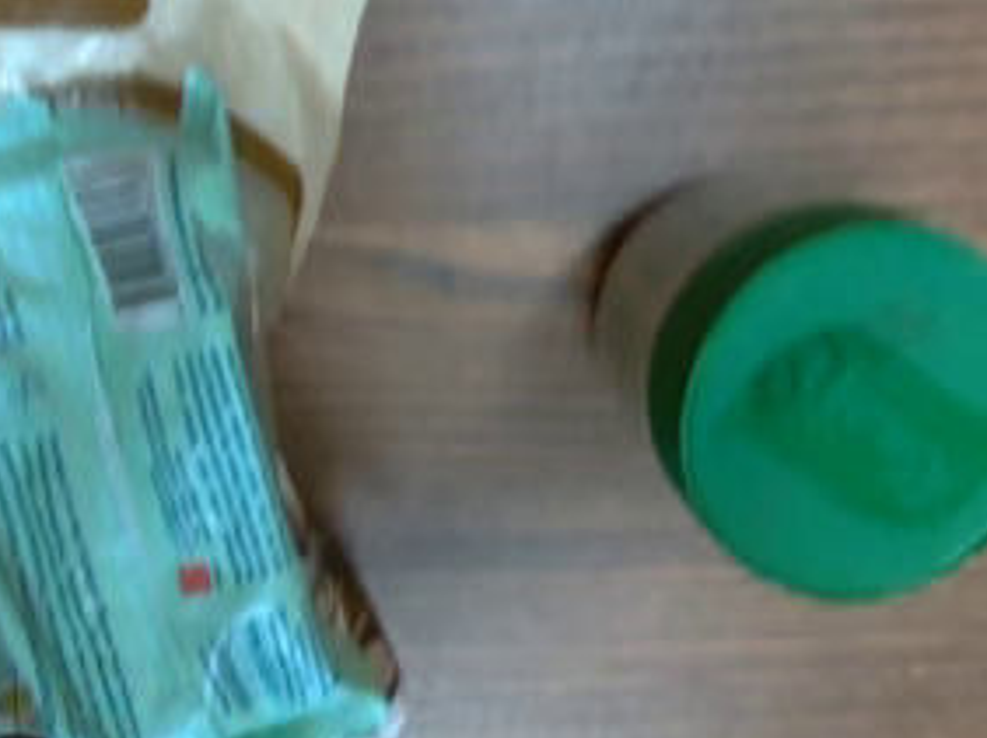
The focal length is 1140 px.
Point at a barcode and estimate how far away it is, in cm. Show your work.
Pixel: (113, 180)
Opposite edges: (111, 157), (136, 309)
Span in pixels = √((136 - 111)² + (309 - 157)²) = 154 px
Physical span ≈ 2.5 cm
Distance = focal length × physical span / span in pixels = 1140 × 2.5 / 154 = 18.5 cm
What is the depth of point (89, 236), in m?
0.182
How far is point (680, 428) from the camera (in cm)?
18.1
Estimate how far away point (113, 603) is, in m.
0.190
